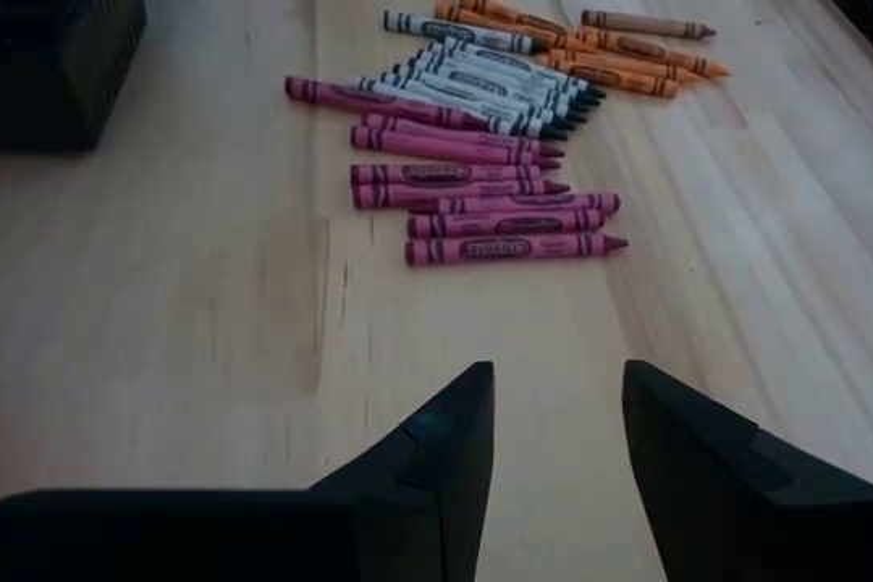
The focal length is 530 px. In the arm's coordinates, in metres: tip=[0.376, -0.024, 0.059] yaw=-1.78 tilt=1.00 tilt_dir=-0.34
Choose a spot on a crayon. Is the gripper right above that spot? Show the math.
Crayon: pixel (440, 251)
Spot straight below the gripper: (501, 475)
Error right in the picture ≈ -0.026 m
Error up in the picture ≈ 0.078 m
Picture right, in the arm's axes = (cos(yaw), sin(yaw)) = (cos(-1.78), sin(-1.78)) = (-0.208, -0.978)
Picture up, in the arm's axes = (-sin(yaw), cos(yaw)) = (0.978, -0.208)
Move = error right · picture right + error up · picture up = -0.026 · (-0.208, -0.978) + 0.078 · (0.978, -0.208) = (0.082, 0.009) m
Goal = tip + move = (0.376, -0.024) + (0.082, 0.009) = (0.458, -0.015) m
Length of the move = √(0.082² + 0.009²) = 0.082 m
Lined up (within 0.02 m)? 0.082 ≥ 0.02, so no
